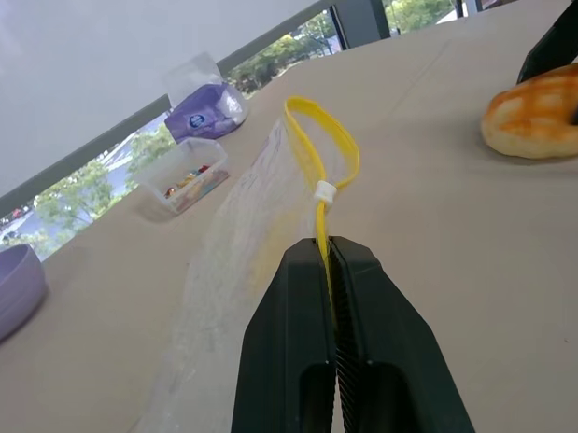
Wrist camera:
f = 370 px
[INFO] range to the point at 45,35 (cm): 63.9
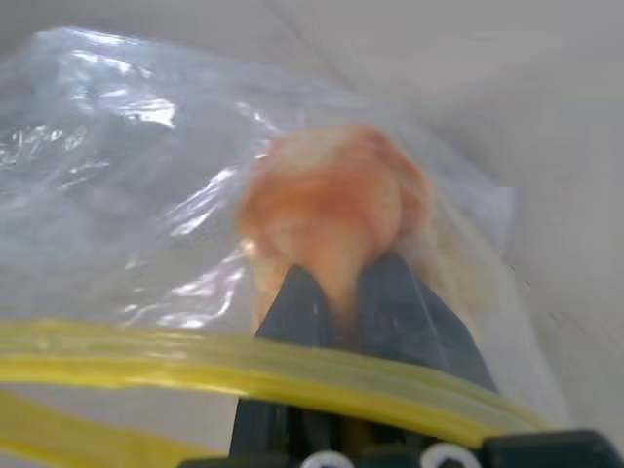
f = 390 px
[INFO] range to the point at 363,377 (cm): 7.8
